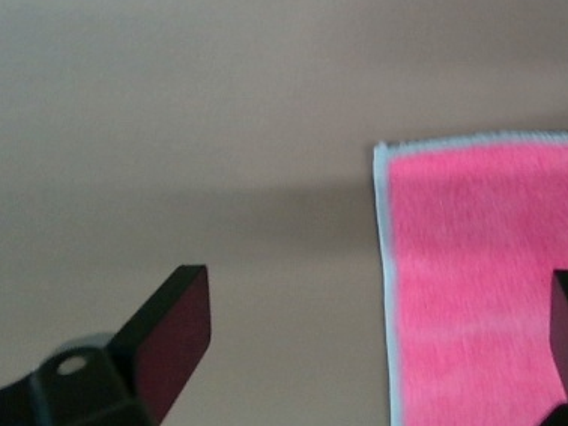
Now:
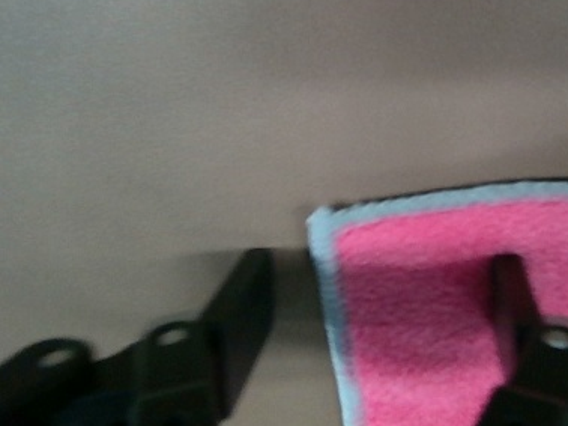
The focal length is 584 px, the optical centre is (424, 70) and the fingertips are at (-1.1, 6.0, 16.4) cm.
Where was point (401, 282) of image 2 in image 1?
[428, 195]
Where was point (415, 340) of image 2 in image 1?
[434, 233]
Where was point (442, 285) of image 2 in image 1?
[453, 198]
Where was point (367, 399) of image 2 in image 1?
[401, 273]
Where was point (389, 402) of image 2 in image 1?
[415, 275]
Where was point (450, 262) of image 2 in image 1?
[459, 183]
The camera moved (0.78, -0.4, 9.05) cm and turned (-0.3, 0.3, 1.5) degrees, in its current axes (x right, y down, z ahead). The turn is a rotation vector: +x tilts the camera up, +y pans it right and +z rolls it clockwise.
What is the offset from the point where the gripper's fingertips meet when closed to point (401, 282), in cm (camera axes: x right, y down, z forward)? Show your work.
Match in image 1: (428, 195)
Lens distortion: small
Corrected for the turn = (428, 195) rotated by (0.3, -0.3, -1.5) degrees = (428, 192)
Disparity in y = 192 - 282 = -90 px
Pixels from centre = 192 - 70 = 122 px
Depth = (focal length × move down - pixels from centre × move ahead) / disparity = (584 × (-0.4) - 122 × 9.05) / (-90) = (-233.6 - 1104.1) / (-90) = -1337.7 / (-90) = 14.9 cm
Right of the camera = (x - centre x) × depth / focal length = (401 - 424) × 14.9 / 584 = -0.6 cm
Down from the camera = (y - centre y) × depth / focal length = (282 - 70) × 14.9 / 584 = 5.4 cm
Offset = (right, down, depth) - fingertips = (-0.6, 5.4, 14.9) - (-1.1, 6.0, 16.4) = (0.5, -0.6, -1.5) cm
Would the fingertips close on that exact spot? yes
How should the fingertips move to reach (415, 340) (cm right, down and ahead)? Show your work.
Match in image 1: (434, 233)
Lens distortion: small
Corrected for the turn = (434, 233) rotated by (0.3, -0.3, -1.5) degrees = (435, 229)
Disparity in y = 229 - 340 = -111 px
Pixels from centre = 229 - 70 = 159 px
Depth = (focal length × move down - pixels from centre × move ahead) / disparity = (584 × (-0.4) - 159 × 9.05) / (-111) = (-233.6 - 1438.95) / (-111) = -1672.55 / (-111) = 15.1 cm
Right of the camera = (x - centre x) × depth / focal length = (415 - 424) × 15.1 / 584 = -0.2 cm
Down from the camera = (y - centre y) × depth / focal length = (340 - 70) × 15.1 / 584 = 7.0 cm
Offset = (right, down, depth) - fingertips = (-0.2, 7.0, 15.1) - (-1.1, 6.0, 16.4) = (0.9, 1.0, -1.3) cm
Would the fingertips close on that exact spot? yes
